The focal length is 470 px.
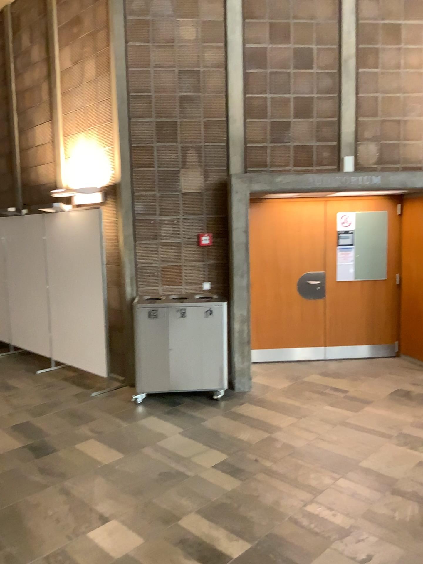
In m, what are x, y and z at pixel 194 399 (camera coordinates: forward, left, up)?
(4.66, 0.17, -1.22)

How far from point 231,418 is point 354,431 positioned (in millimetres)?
1046

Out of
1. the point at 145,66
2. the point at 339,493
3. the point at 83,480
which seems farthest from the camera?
the point at 145,66

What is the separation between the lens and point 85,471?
328cm

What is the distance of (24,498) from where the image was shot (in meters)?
2.96

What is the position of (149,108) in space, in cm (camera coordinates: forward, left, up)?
(489, 64, 176)

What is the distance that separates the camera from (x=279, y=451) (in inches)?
138

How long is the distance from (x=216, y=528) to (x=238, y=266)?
2647 millimetres

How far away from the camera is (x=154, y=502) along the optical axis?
290cm

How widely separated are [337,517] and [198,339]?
2.21 meters

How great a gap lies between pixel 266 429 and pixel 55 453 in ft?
5.53

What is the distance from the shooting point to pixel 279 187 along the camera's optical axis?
486 cm

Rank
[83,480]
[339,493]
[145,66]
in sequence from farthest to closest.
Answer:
[145,66]
[83,480]
[339,493]

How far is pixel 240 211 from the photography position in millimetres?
4734

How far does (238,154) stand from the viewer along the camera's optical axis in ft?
15.9

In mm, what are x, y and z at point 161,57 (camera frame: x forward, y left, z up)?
(4859, 517, 2272)

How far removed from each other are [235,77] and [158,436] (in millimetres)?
3618

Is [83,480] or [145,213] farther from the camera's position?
[145,213]

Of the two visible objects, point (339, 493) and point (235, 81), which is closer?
point (339, 493)

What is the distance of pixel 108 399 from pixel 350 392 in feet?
8.00

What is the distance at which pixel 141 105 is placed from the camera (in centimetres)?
489

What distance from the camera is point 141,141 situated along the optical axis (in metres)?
4.93

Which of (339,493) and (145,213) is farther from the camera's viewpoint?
(145,213)
